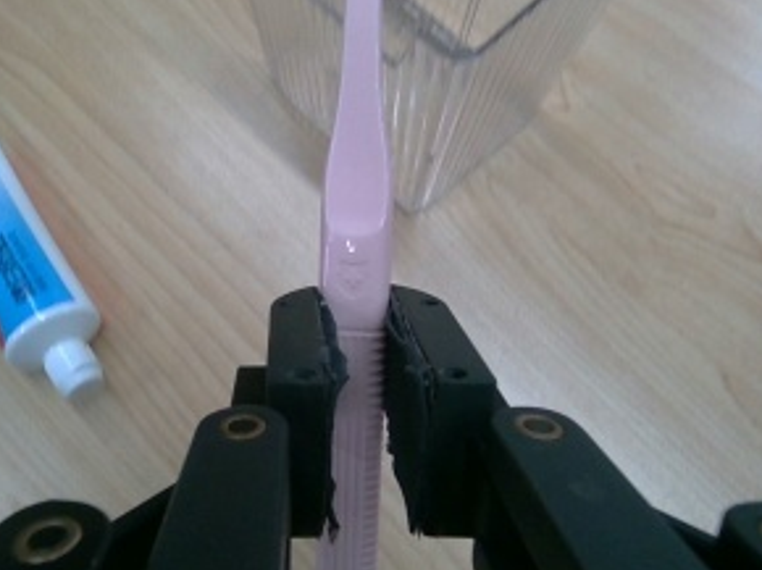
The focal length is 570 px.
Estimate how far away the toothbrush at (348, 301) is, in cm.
9.0
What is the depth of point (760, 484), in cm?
20.4
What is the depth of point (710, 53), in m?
0.252
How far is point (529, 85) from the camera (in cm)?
20.3
